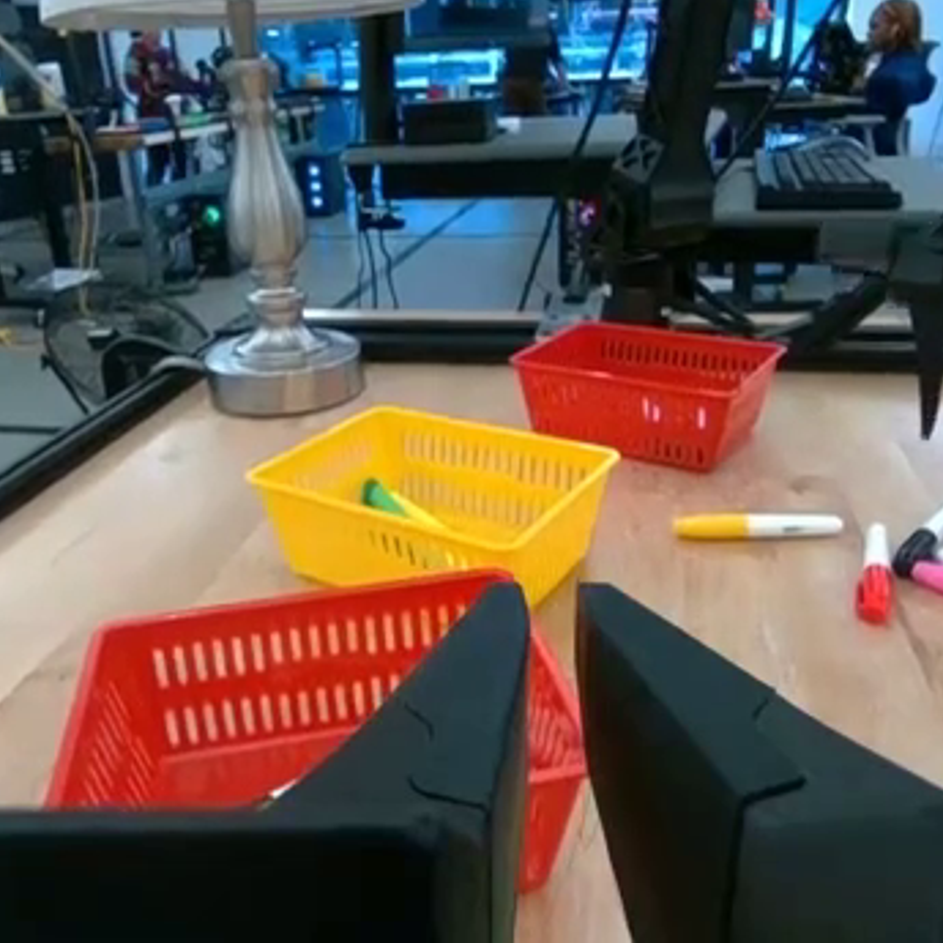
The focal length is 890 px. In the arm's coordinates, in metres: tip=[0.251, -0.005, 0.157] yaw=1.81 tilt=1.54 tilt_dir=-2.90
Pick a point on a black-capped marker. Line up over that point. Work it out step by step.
Black-capped marker: at (919, 545)
Where the gripper would land: below the picture
Error right in the picture: about 0.217 m
Error up in the picture: about 0.297 m
Picture right, in the arm's axes = (cos(yaw), sin(yaw)) = (cos(1.81), sin(1.81)) = (-0.237, 0.972)
Picture up, in the arm's axes = (-sin(yaw), cos(yaw)) = (-0.972, -0.237)
Move = error right * picture right + error up * picture up = 0.217 * (-0.237, 0.972) + 0.297 * (-0.972, -0.237) = (-0.340, 0.141) m
Goal = tip + move = (0.251, -0.005) + (-0.340, 0.141) = (-0.089, 0.136) m
Distance to move = sqrt((-0.340)^2 + 0.141^2) = 0.368 m
Lined up already (within 0.02 m)? 0.368 >= 0.02, so no
